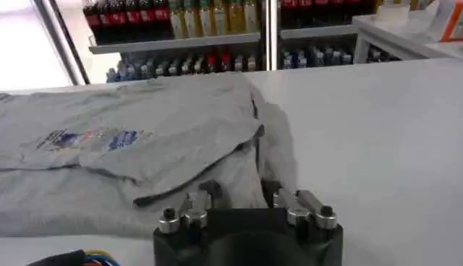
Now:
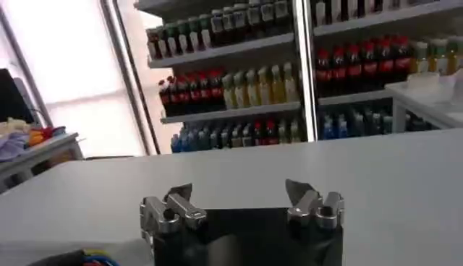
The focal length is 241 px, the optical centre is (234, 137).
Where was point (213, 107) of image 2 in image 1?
[157, 34]
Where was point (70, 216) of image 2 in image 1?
out of view
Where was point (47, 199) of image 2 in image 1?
out of view
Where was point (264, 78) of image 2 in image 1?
[220, 1]
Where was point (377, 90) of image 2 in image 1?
[342, 24]
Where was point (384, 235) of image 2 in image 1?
[401, 179]
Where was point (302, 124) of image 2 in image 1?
[260, 60]
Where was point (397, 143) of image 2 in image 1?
[383, 73]
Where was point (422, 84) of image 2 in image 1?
[392, 16]
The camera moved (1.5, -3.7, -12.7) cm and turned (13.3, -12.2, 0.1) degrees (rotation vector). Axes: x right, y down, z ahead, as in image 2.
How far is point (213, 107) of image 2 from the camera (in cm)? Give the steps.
In image 1: (157, 34)
Lens distortion: small
Without the rotation = (157, 34) rotated by (-13.3, 12.2, -0.1) degrees = (214, 98)
Shift in y = 98 − 107 = -9 px, too small to triangulate
Depth ≈ 148.2 cm
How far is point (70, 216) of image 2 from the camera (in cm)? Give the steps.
In image 1: out of view, so can't triangulate
Depth ≈ 48.6 cm
